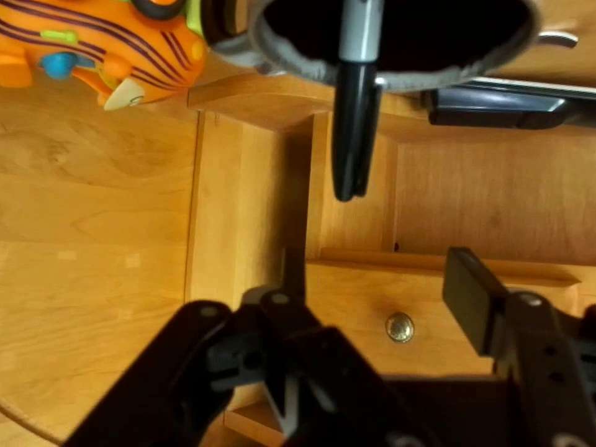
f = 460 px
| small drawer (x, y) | (362, 308) |
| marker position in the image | (354, 114) |
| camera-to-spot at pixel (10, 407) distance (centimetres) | 32.6 |
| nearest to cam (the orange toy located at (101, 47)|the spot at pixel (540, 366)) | spot at pixel (540, 366) |
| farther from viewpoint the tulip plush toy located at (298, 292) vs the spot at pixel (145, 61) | not found |
